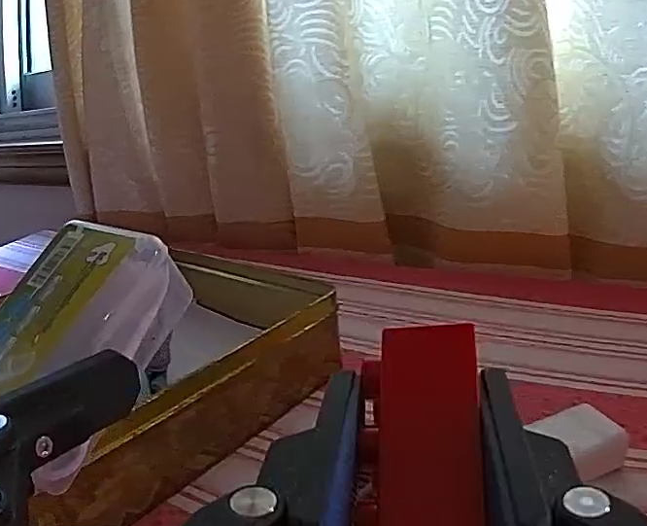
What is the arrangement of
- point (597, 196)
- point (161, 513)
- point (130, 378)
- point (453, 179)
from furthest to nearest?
point (453, 179), point (597, 196), point (161, 513), point (130, 378)

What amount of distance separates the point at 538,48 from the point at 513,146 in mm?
80

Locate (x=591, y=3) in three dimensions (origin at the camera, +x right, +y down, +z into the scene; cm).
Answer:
(20.1, -20.0, 39.4)

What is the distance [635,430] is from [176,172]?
0.494 meters

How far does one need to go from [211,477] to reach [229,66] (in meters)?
0.381

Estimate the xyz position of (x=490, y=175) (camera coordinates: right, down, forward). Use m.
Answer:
(0.134, -0.071, 0.466)

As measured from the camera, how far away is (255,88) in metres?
0.529

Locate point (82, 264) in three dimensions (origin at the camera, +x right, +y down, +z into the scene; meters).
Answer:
(-0.072, 0.001, 0.168)

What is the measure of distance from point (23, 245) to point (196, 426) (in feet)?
1.707

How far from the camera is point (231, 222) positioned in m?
0.599

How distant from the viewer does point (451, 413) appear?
0.336 ft

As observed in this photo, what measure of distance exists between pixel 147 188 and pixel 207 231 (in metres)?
0.090

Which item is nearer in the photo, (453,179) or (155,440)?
(155,440)

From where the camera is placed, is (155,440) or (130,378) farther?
(155,440)

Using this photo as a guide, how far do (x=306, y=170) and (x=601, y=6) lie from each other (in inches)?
11.41

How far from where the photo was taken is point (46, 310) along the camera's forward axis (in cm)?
15.9

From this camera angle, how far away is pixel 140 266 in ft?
0.532

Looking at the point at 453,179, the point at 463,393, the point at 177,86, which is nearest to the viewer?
the point at 463,393

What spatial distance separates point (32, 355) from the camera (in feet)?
0.484

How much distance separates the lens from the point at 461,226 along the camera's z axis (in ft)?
1.649

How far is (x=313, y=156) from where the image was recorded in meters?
0.524

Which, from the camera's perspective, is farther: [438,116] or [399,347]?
[438,116]

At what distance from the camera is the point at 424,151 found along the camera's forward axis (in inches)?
20.01
